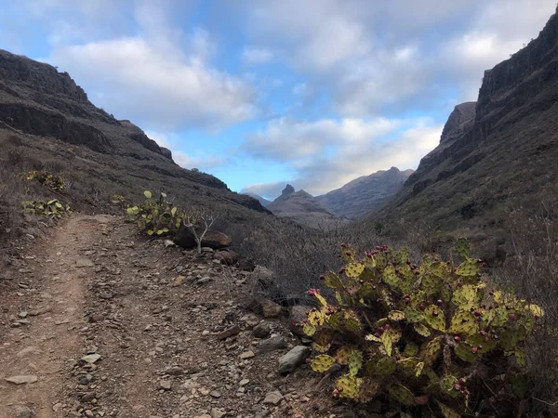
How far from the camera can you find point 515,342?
283 centimetres

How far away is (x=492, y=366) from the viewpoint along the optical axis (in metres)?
3.03

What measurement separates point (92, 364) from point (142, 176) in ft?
125

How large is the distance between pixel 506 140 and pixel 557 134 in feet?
56.5

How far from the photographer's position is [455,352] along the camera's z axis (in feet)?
9.51

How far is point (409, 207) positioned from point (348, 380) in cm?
5112

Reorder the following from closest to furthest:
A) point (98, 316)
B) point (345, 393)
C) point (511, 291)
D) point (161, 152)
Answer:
1. point (345, 393)
2. point (511, 291)
3. point (98, 316)
4. point (161, 152)

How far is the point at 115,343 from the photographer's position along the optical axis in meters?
4.49

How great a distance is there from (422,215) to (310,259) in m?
37.3

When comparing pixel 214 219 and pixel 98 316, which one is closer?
pixel 98 316

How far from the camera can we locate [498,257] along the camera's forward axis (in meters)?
13.1

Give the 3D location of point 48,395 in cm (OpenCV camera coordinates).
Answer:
(-213, 172, 353)

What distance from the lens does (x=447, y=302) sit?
11.3ft

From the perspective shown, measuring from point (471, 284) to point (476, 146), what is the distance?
73689 mm

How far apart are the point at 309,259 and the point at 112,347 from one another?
9.14 feet

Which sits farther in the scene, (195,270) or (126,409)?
(195,270)

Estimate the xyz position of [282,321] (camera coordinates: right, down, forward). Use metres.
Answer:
(0.04, 1.38, 4.68)

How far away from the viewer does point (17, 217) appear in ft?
25.3

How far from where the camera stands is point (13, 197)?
8.27m

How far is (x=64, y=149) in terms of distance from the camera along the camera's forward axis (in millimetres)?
36000

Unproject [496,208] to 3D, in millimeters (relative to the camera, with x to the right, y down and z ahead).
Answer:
(15350, -33, 27016)

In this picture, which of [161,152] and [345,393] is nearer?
[345,393]

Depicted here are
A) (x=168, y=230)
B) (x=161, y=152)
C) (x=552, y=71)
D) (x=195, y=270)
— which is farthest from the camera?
(x=161, y=152)
